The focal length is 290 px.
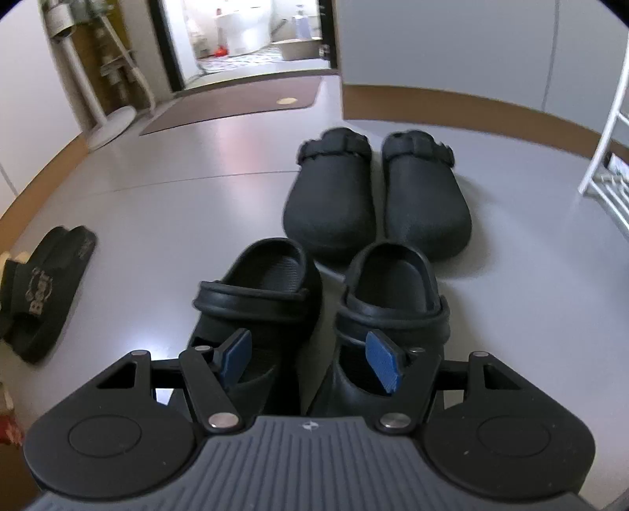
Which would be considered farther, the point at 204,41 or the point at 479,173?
the point at 204,41

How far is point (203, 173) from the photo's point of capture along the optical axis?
0.513 m

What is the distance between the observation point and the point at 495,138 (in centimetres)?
53.2

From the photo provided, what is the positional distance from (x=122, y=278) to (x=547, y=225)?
2.161 ft

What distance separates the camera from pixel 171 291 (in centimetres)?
33.7

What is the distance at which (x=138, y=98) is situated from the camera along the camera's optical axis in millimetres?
923

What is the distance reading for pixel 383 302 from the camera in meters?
0.252

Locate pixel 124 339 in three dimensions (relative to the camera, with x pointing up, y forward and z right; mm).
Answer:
(-90, 295, -231)

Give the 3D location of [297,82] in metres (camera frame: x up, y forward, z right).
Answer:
(0.635, 0.858, -0.055)

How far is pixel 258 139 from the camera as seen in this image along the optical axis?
0.579m

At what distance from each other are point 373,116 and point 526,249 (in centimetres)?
43.5

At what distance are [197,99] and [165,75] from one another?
263 mm

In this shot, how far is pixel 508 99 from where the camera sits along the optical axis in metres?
0.460

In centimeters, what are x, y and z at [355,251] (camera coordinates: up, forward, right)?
(1.6, 31.1, 4.5)

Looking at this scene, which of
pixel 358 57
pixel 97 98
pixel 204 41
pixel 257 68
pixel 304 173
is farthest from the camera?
pixel 204 41

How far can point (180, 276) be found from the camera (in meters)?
0.351

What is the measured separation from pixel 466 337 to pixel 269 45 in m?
2.676

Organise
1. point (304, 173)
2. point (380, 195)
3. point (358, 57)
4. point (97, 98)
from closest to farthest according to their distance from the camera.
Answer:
point (304, 173)
point (380, 195)
point (358, 57)
point (97, 98)

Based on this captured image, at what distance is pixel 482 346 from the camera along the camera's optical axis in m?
0.254

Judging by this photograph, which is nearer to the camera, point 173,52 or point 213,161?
point 213,161

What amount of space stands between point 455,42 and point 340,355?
0.607m

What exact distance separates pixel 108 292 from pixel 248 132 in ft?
1.520

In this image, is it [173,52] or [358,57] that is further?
[173,52]
